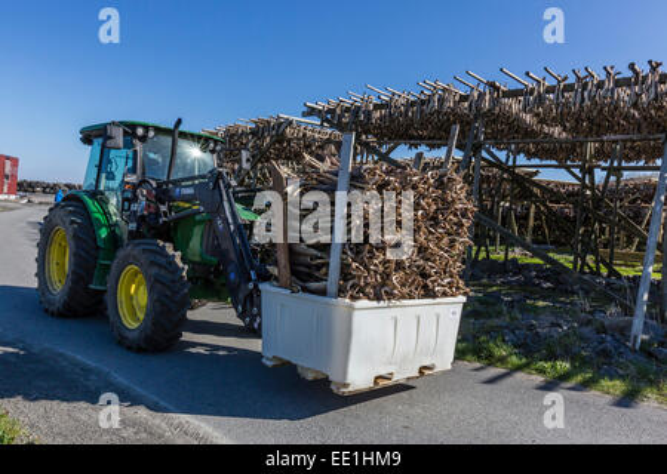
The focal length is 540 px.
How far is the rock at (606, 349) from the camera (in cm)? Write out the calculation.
Edge pixels: (594, 347), (616, 353)
Physical size ~ 25.4 cm
Size in the image = sqrt((616 - 594)**2 + (353 - 347)**2) = 23 px
Depth = focal length * physical size / size in the image = 540 * 25.4 / 23 = 596.3 cm
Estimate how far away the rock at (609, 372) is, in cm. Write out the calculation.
Edge pixels: (597, 372), (625, 373)
Physical size ~ 28.0 cm
Size in the image = sqrt((625 - 597)**2 + (373 - 372)**2) = 28 px
Depth = focal length * physical size / size in the image = 540 * 28.0 / 28 = 540.0 cm
